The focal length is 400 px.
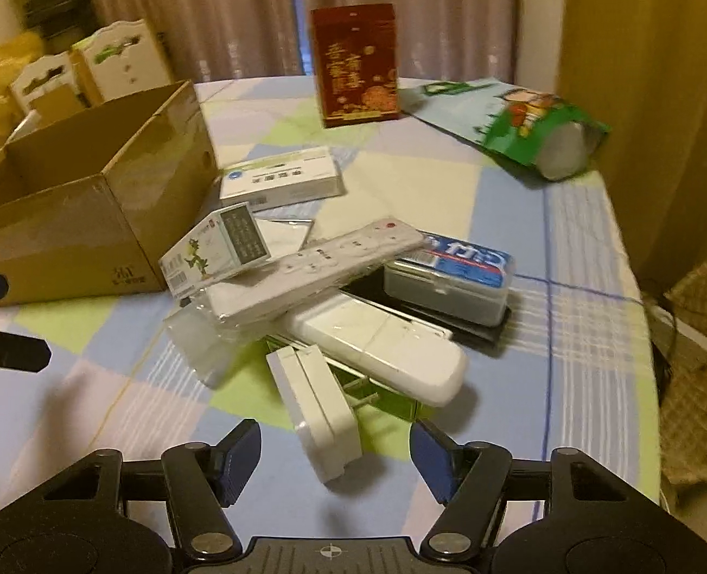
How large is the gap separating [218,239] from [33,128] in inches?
50.02

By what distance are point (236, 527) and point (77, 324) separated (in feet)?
0.831

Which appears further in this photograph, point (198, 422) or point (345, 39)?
point (345, 39)

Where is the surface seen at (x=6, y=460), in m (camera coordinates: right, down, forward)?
(-0.291, 0.137, 0.223)

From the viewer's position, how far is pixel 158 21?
143.4 centimetres

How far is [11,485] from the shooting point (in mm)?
208

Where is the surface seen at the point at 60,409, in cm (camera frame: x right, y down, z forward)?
(-23.9, 9.5, 25.7)

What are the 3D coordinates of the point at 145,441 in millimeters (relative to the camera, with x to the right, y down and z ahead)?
(-144, 104, 239)

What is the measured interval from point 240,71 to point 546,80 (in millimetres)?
1352

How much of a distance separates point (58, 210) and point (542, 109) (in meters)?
0.483

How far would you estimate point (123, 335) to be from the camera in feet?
1.006

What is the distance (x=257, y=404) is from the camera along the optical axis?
0.842ft

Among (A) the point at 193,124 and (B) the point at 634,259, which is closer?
(A) the point at 193,124

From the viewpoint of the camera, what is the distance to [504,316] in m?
0.273

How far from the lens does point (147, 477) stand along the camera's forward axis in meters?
0.076

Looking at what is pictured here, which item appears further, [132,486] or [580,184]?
[580,184]

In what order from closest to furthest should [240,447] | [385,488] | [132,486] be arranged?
[132,486] → [240,447] → [385,488]

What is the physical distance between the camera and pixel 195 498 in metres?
0.065

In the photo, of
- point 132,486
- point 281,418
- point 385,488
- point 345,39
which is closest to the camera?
point 132,486

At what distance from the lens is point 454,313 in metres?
0.268

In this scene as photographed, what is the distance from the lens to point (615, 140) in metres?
0.612

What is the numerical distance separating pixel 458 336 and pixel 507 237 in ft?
0.416

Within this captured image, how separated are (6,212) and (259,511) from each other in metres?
0.322
